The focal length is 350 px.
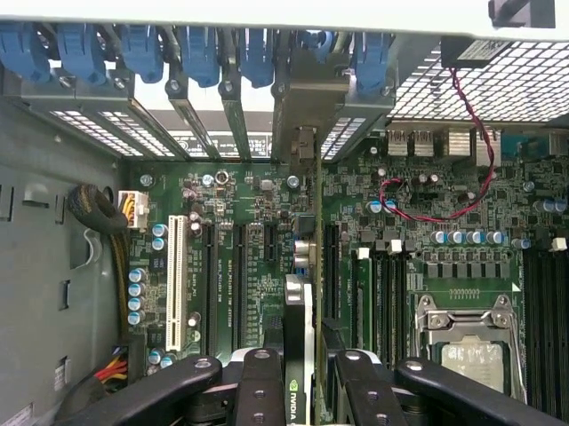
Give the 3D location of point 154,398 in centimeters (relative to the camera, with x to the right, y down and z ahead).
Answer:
(-3.1, 4.3, 8.3)

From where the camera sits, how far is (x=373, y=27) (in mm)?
95

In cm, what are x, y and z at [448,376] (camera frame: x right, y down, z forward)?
(4.4, 4.3, 9.3)

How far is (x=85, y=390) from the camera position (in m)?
0.176

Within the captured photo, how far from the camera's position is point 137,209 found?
21.6 centimetres

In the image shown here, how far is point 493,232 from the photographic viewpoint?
0.796ft

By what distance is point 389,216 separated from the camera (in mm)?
244

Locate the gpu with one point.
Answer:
(300, 337)

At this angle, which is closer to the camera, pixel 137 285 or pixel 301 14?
pixel 301 14

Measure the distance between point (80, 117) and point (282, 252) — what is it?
14.2 cm

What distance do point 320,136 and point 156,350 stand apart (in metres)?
0.171

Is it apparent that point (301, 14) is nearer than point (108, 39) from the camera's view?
Yes

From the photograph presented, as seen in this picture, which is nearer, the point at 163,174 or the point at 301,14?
the point at 301,14

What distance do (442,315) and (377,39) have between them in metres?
0.192

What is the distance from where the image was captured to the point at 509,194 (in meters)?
0.250

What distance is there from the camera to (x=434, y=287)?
0.796 feet

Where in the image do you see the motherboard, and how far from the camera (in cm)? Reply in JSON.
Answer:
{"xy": [240, 266], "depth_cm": 23.7}

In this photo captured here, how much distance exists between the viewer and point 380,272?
0.787 ft

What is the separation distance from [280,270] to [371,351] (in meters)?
0.082
